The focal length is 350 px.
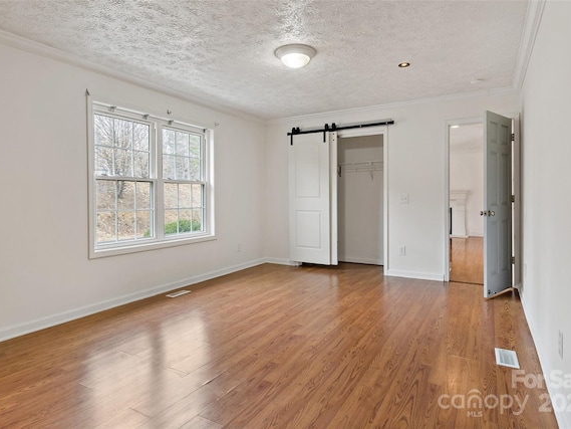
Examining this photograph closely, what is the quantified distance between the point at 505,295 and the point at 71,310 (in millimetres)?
4655

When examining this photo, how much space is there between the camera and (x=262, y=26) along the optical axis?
2.81 meters

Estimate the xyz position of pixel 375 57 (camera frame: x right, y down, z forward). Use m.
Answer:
(0.88, -1.53, 3.41)

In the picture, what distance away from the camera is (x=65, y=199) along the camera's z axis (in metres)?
3.40

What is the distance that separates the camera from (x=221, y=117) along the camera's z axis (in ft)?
17.4

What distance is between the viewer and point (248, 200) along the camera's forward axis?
595 centimetres

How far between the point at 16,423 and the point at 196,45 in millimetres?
2955

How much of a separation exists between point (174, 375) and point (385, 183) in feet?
12.9

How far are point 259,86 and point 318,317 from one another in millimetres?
2816

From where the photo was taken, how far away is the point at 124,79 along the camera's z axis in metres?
3.91

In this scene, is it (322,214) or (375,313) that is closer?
(375,313)

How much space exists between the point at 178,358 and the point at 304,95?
355 cm

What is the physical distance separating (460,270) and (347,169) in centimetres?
252

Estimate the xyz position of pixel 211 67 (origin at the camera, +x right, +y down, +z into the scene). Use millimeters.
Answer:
(-777, -1535, 3700)

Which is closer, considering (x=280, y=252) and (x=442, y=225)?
(x=442, y=225)

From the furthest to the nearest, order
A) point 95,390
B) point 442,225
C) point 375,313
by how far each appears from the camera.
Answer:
point 442,225 → point 375,313 → point 95,390

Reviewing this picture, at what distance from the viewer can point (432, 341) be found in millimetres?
2781

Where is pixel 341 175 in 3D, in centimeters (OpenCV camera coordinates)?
(103, -72, 643)

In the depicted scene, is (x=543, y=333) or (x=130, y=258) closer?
(x=543, y=333)

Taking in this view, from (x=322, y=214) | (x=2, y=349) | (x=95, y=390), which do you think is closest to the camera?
(x=95, y=390)

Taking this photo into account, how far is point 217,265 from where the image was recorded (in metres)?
5.28

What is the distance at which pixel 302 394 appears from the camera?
206 cm

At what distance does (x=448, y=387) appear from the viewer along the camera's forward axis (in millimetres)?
2094
